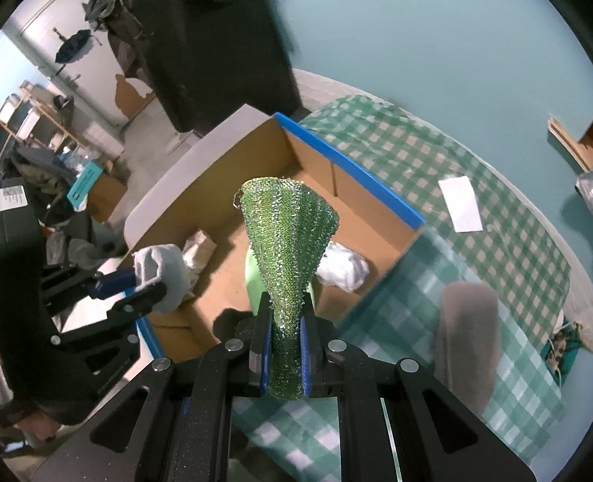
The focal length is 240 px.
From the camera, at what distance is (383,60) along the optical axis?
556mm

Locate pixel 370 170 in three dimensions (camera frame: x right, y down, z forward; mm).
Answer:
(235, -223, 703)

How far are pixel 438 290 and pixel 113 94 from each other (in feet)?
9.593

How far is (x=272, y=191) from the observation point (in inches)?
4.32

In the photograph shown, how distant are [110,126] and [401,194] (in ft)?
8.810

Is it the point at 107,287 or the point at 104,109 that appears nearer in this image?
the point at 107,287

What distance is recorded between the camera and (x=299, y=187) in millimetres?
113

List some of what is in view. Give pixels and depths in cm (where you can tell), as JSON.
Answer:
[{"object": "sparkly green scrubber", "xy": [288, 252], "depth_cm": 10.5}, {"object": "white label", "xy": [10, 196]}, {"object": "green checked tablecloth", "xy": [505, 226]}]

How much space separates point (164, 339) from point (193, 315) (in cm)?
8.1

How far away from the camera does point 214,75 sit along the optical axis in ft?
2.190

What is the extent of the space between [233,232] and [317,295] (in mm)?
156

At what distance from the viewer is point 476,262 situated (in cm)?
54.0

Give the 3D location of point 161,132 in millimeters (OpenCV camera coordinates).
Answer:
(-1150, -938, 1629)

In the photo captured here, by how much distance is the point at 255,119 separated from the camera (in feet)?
1.379

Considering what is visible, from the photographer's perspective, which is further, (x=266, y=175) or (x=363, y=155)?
(x=363, y=155)

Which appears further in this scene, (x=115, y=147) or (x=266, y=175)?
(x=115, y=147)

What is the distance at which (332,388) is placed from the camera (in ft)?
0.208

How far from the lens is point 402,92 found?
62.8 cm
